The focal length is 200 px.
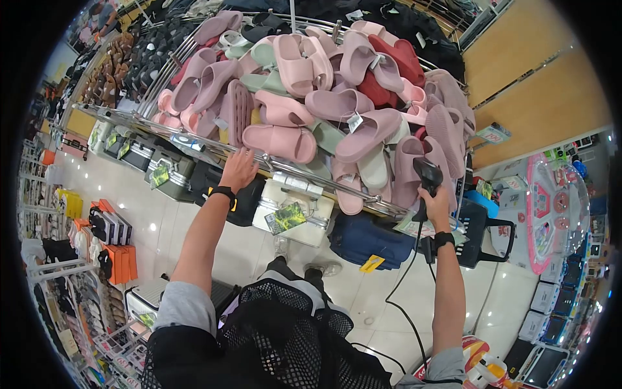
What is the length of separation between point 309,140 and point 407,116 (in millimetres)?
361

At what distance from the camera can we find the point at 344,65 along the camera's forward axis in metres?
0.51

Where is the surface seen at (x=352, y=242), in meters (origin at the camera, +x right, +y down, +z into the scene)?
(0.156, 0.194, 0.912)

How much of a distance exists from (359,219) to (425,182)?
49.8cm

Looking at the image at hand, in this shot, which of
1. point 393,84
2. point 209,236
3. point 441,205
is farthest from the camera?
point 393,84

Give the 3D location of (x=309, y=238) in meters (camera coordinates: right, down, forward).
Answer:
(-0.043, 0.171, 0.901)

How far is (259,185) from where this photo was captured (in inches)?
35.34

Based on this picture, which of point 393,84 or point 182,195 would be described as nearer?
point 393,84

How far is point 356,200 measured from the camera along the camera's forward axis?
2.239ft

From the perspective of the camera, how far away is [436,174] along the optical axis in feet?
1.42

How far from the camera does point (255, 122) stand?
0.66 m

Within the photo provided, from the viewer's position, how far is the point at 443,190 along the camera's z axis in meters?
0.43

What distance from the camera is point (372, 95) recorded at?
0.60 m

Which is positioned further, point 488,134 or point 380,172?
point 488,134

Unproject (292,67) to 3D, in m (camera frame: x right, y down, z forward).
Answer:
(-0.085, -0.424, 0.527)

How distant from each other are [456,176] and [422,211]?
258 mm

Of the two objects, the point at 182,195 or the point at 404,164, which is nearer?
the point at 404,164

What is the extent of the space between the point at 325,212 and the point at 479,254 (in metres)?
0.96

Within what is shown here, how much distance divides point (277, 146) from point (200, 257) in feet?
1.33

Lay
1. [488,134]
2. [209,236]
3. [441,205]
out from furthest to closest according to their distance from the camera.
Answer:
[488,134]
[441,205]
[209,236]

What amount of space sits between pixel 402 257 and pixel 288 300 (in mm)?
647

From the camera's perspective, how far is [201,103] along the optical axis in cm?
51.3

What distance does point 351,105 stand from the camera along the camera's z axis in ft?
1.88
